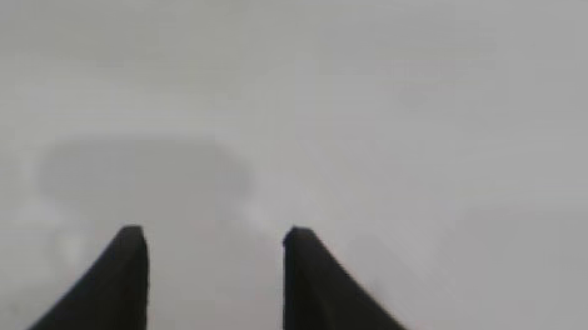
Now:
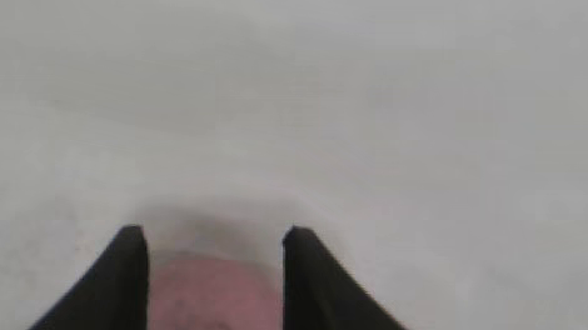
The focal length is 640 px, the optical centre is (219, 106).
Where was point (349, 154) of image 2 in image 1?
out of view
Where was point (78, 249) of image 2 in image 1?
out of view
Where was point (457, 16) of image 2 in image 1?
[418, 208]
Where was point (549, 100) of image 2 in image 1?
[503, 298]
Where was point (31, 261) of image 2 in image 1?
out of view
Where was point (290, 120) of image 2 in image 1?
[252, 323]
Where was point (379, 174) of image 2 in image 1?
out of view
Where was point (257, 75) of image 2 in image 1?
[218, 272]
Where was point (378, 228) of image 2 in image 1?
out of view
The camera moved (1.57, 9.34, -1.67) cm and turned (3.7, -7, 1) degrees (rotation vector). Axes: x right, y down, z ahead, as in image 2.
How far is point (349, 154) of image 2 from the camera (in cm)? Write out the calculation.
Same point in image 1: out of view, so can't triangulate
Depth by eye: about 25.1 cm
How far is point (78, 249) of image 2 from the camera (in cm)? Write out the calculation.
Same point in image 1: out of view, so can't triangulate
Depth by eye: about 24.5 cm
